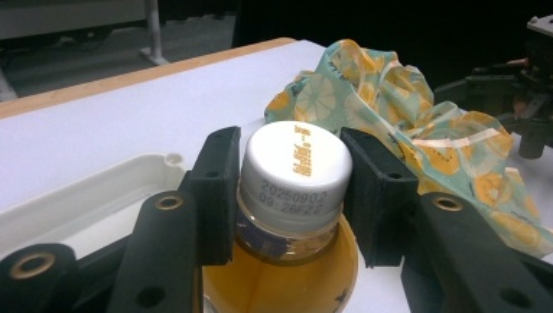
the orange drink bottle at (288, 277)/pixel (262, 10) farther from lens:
pixel (262, 10)
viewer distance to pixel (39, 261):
57 mm
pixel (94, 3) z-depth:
1481 mm
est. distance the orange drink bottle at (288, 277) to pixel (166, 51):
2151 mm
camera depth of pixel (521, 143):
385 mm
